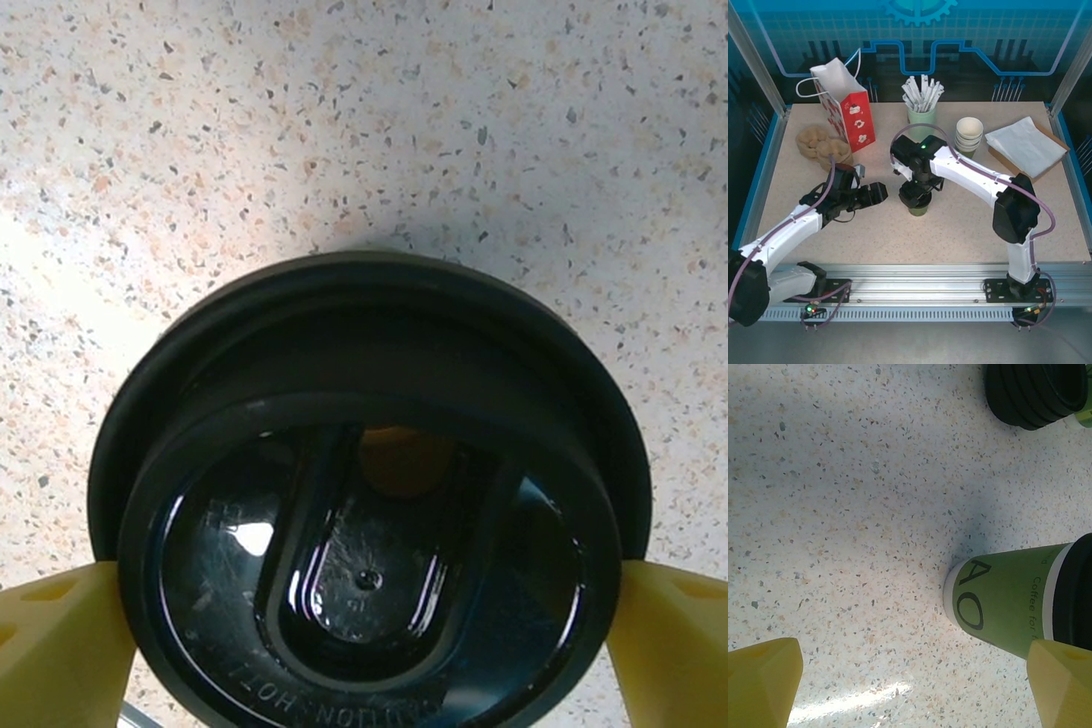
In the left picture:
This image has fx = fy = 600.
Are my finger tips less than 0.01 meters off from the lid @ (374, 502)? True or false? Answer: False
